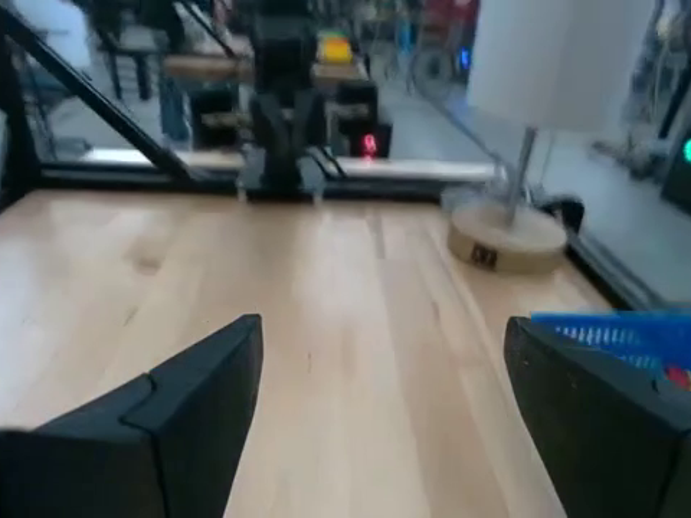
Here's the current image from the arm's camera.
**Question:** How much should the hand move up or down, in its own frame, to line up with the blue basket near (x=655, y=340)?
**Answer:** Down: 14.0 cm.

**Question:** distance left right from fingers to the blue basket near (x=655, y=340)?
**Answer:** Right: 24.4 cm.

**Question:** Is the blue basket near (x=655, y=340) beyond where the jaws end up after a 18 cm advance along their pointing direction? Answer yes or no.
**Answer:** Yes.

